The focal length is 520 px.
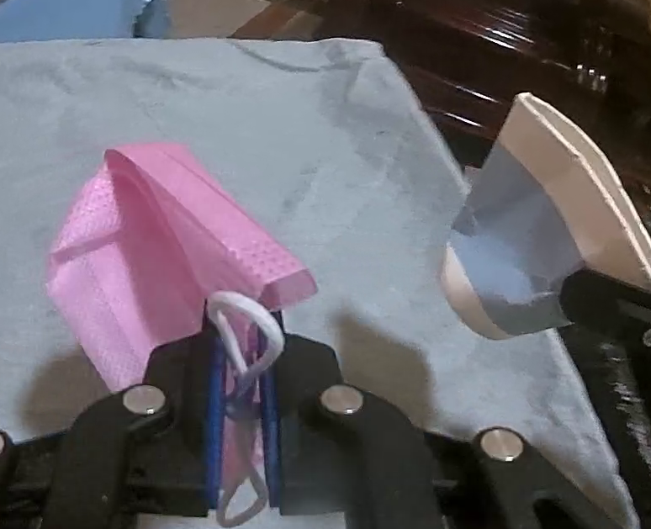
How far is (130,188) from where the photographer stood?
0.467 ft

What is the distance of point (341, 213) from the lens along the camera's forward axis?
0.333 meters

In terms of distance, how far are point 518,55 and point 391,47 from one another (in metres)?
0.326

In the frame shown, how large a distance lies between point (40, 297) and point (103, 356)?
0.122 metres

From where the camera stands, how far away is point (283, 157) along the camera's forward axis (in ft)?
1.172

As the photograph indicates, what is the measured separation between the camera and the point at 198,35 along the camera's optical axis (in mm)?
1555

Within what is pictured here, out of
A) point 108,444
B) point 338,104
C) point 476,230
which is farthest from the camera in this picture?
point 338,104

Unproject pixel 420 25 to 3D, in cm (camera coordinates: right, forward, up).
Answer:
(25.0, 115.6, 56.9)

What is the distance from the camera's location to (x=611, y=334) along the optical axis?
14.6 cm

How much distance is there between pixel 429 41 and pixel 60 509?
1.294m

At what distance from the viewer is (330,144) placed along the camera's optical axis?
38.0 cm

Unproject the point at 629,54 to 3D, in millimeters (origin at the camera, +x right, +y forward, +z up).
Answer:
(1063, 1427, 639)

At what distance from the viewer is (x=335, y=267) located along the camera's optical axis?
0.302m

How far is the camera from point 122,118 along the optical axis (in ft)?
1.119

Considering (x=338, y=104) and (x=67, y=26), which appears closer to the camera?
(x=338, y=104)

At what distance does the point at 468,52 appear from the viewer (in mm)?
1170

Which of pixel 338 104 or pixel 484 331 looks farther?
pixel 338 104

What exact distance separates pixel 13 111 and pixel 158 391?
33.9 centimetres

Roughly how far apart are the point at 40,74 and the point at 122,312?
303mm

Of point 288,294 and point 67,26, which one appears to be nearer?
point 288,294

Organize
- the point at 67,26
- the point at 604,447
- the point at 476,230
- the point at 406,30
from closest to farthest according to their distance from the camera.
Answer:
the point at 476,230 < the point at 604,447 < the point at 67,26 < the point at 406,30

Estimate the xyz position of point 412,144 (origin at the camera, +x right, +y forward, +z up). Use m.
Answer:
(0.065, 0.368, 0.086)

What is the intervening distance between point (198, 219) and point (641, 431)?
256mm
